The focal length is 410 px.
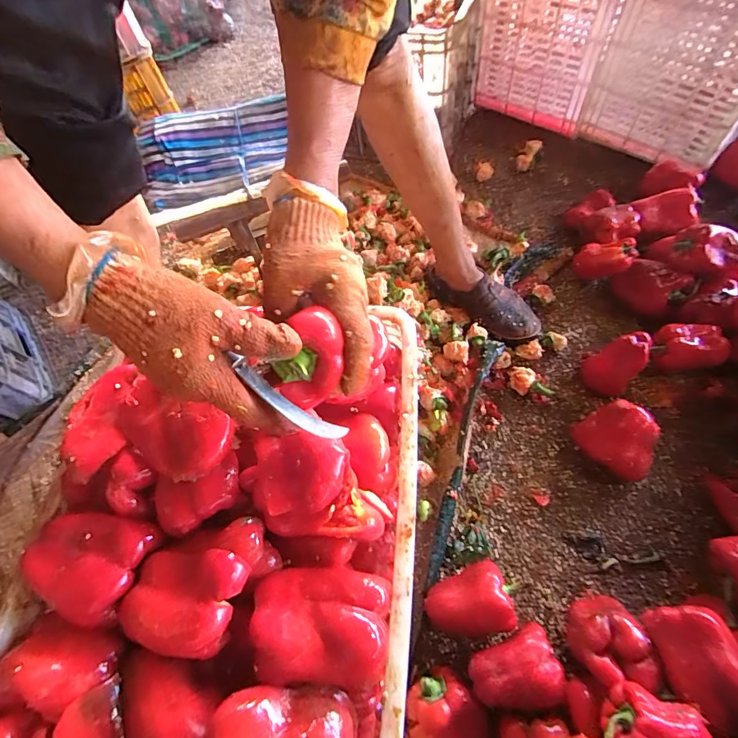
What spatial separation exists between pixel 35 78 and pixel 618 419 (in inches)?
32.16

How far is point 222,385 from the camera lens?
26.2 cm

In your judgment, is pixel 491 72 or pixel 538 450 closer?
pixel 538 450

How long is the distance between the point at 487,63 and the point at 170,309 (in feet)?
3.724

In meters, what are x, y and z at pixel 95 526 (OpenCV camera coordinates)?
(-0.251, 0.145, 0.374)

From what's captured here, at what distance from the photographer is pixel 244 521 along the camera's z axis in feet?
1.182

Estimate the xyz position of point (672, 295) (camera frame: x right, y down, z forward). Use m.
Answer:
(0.592, -0.144, 0.796)

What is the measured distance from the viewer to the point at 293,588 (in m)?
0.331

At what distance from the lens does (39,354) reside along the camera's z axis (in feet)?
2.607

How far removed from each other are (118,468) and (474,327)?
21.73 inches

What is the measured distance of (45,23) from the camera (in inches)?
14.00

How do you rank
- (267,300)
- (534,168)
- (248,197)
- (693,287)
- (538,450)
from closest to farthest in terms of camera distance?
(267,300) < (248,197) < (538,450) < (693,287) < (534,168)

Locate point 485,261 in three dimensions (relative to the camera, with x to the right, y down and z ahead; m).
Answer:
(0.231, -0.214, 0.809)

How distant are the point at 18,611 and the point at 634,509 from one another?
0.773 m

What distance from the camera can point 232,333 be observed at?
25.3 centimetres

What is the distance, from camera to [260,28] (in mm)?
1449

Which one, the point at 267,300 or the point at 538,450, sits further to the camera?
the point at 538,450

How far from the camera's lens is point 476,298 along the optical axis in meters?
0.722

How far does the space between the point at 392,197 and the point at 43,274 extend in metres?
0.787

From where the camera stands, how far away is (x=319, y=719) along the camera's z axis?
28.6 centimetres

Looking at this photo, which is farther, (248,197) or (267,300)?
(248,197)

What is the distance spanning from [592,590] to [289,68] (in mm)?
704

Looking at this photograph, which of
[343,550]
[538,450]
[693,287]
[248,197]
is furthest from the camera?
[693,287]
